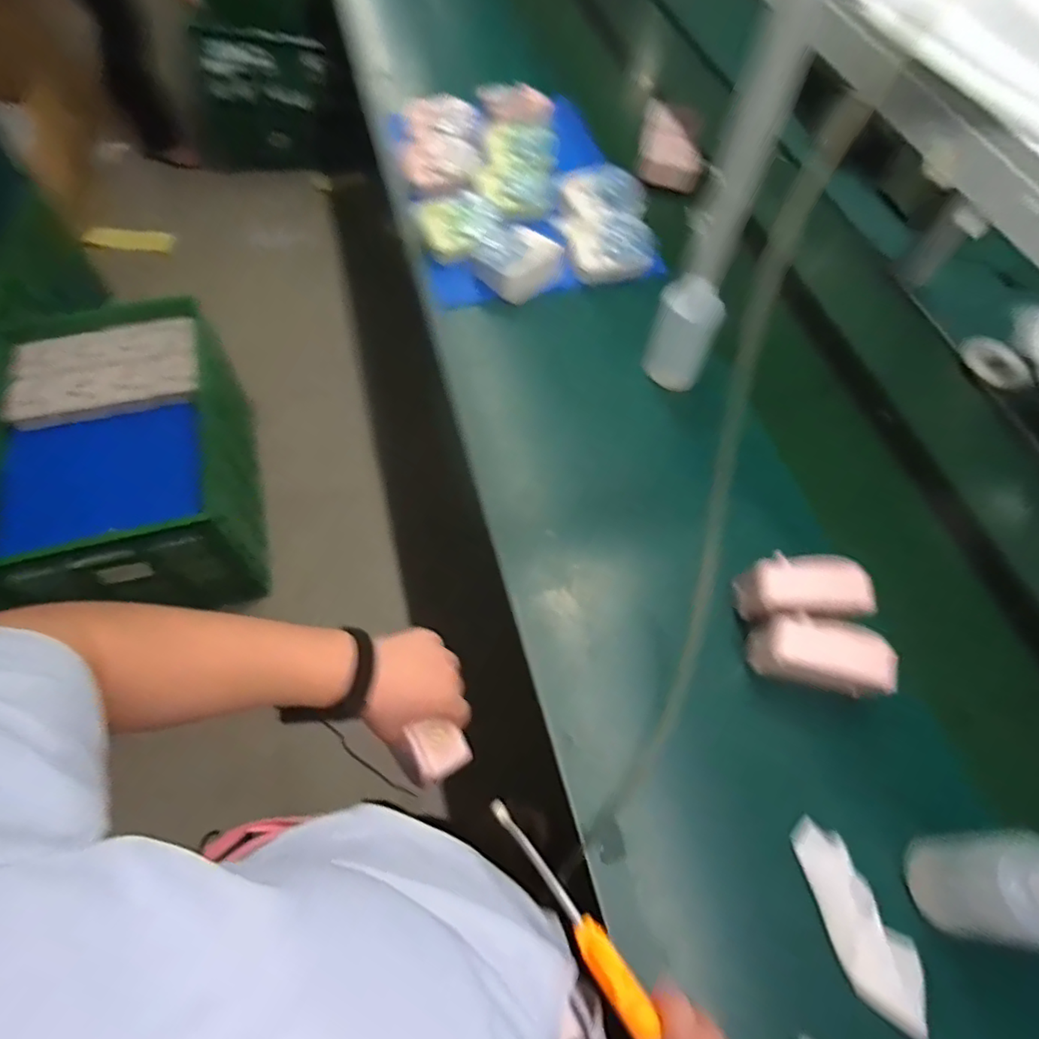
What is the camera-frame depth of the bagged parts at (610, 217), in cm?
110.7
